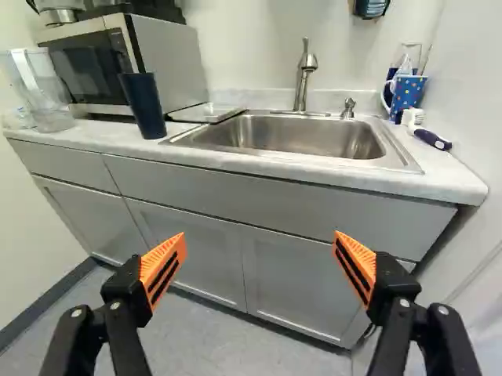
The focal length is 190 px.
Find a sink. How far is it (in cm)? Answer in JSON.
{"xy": [314, 141], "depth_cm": 79.3}
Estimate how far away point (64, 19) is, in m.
0.635
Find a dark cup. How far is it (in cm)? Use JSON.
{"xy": [143, 106], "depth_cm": 50.2}
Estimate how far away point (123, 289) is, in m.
0.105
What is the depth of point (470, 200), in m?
0.317
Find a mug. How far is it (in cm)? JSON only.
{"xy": [408, 95], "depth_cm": 60.7}
